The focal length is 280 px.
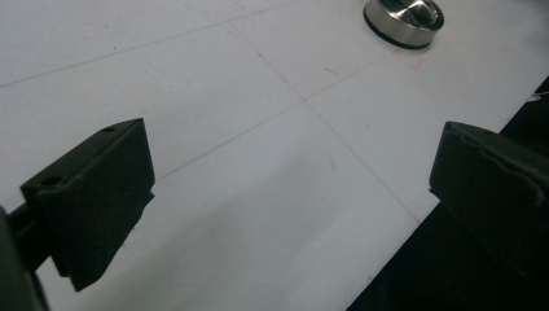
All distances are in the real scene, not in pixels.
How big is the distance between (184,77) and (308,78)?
0.09m

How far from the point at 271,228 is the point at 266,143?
5.2 cm

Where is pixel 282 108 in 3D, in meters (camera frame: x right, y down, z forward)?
(0.005, -0.032, 0.189)

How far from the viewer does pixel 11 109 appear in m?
0.15

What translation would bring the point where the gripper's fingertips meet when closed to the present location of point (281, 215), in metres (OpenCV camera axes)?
(-0.001, 0.037, 0.043)

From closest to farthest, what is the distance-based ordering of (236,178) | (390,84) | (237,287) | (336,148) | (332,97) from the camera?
(237,287), (236,178), (336,148), (332,97), (390,84)

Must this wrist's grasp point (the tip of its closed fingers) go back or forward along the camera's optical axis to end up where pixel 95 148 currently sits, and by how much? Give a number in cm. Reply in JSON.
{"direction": "back", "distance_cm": 4.0}

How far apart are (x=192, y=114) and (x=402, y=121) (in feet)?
0.49

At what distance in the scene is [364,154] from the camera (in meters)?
0.18

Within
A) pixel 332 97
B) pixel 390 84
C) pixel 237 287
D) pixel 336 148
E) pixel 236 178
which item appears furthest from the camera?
pixel 390 84

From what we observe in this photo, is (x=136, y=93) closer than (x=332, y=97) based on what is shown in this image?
Yes

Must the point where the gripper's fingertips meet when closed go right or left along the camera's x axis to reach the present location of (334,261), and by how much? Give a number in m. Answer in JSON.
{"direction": "right", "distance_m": 0.026}

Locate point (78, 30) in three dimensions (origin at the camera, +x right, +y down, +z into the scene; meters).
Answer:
(-0.128, -0.082, 0.182)

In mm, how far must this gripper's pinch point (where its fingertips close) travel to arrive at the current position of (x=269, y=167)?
58

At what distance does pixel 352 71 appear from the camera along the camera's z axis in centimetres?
22.4

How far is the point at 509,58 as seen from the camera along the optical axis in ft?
0.96

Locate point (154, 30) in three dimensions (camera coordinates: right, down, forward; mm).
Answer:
(-85, -88, 197)

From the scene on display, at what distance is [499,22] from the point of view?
0.33 meters

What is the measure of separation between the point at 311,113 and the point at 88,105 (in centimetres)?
13.4

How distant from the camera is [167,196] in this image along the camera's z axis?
0.14m

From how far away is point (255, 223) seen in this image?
0.476 ft

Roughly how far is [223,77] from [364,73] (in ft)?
0.37

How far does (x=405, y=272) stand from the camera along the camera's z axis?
0.496 ft

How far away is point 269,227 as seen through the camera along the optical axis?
0.479ft

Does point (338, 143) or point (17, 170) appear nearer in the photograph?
point (17, 170)

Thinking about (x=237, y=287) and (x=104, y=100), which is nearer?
(x=237, y=287)

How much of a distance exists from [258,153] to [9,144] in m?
0.12
